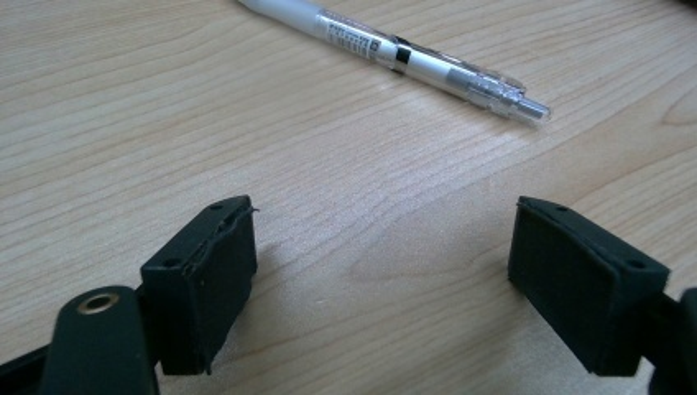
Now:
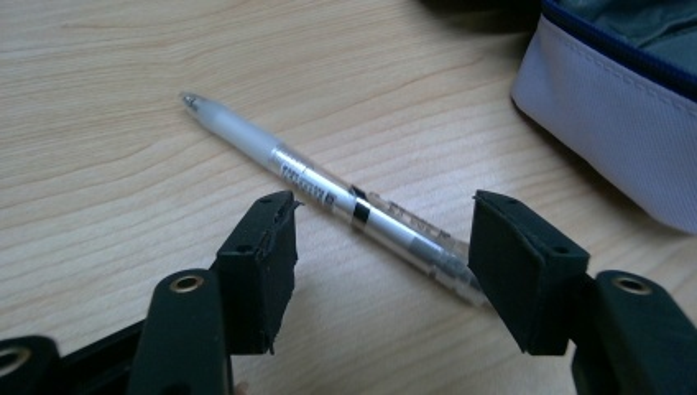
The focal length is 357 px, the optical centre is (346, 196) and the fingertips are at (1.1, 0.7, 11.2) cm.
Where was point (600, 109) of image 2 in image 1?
out of view
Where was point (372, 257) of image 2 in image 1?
[412, 94]
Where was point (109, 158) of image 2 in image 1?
[168, 39]
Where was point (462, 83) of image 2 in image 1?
out of view
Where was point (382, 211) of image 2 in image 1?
[422, 52]
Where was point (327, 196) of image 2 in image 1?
[372, 43]
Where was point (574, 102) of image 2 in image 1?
out of view
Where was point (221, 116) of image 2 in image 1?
out of view
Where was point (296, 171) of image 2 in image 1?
[342, 28]
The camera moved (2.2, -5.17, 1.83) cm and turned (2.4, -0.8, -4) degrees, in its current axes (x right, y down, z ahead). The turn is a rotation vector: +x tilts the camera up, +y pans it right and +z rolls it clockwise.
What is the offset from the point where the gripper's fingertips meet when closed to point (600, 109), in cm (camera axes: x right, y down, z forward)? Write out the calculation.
Same point in image 1: out of view, so can't triangulate
Depth by eye ≈ 12.0 cm
Right of the camera = (x - centre x) × depth / focal length = (600 - 346) × 12.0 / 357 = 8.5 cm
Down from the camera = (y - centre y) × depth / focal length = (109 - 196) × 12.0 / 357 = -2.9 cm
Offset = (right, down, depth) - fingertips = (8.5, -2.9, 12.0) - (1.1, 0.7, 11.2) = (7.4, -3.6, 0.8) cm
Between the fingers? no
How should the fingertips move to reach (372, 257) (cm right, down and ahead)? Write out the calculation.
Same point in image 1: (412, 94)
Lens distortion: small
Corrected for the turn = (412, 94) rotated by (-2.4, 0.8, 4) degrees = (423, 115)
Disparity in y = 115 - 257 = -142 px
Pixels from centre = 115 - 196 = -81 px
Depth = (focal length × move down - pixels from centre × move ahead) / disparity = (357 × (-5.17) - (-81) × 1.83) / (-142) = (-1845.69 - (-148.23)) / (-142) = -1697.46 / (-142) = 12.0 cm
Right of the camera = (x - centre x) × depth / focal length = (372 - 346) × 12.0 / 357 = 0.9 cm
Down from the camera = (y - centre y) × depth / focal length = (257 - 196) × 12.0 / 357 = 2.1 cm
Offset = (right, down, depth) - fingertips = (0.9, 2.1, 12.0) - (1.1, 0.7, 11.2) = (-0.2, 1.4, 0.8) cm
Between the fingers? maybe
